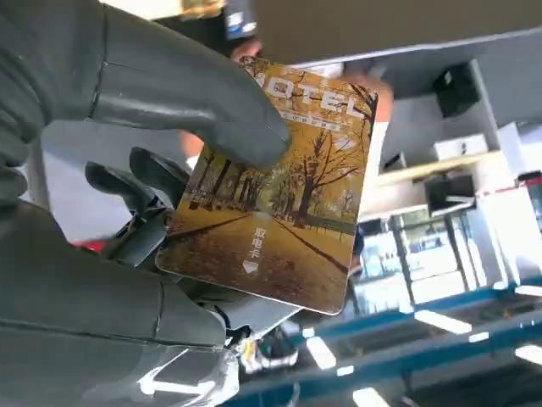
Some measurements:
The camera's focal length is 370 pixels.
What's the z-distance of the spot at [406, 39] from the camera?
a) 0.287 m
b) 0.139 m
a
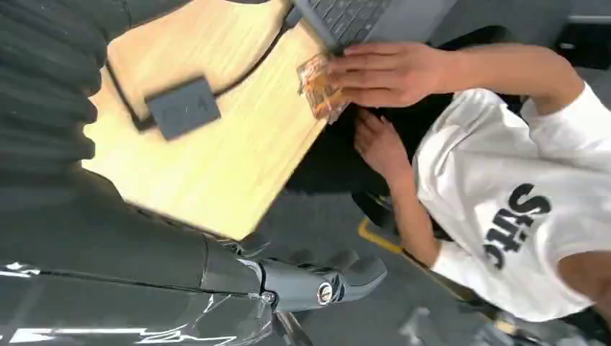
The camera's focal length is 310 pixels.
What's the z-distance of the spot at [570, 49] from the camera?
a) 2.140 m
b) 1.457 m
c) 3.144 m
a
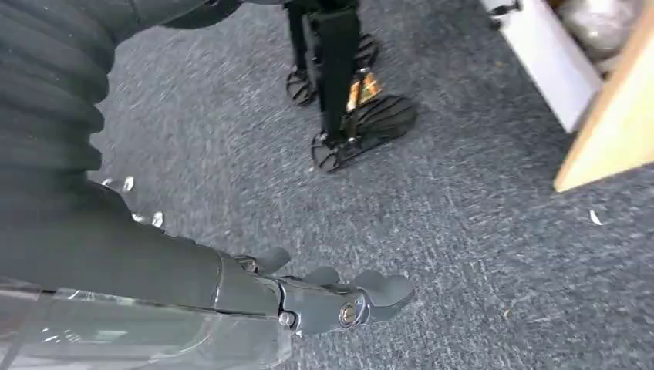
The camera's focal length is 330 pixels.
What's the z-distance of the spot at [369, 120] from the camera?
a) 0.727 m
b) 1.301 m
a
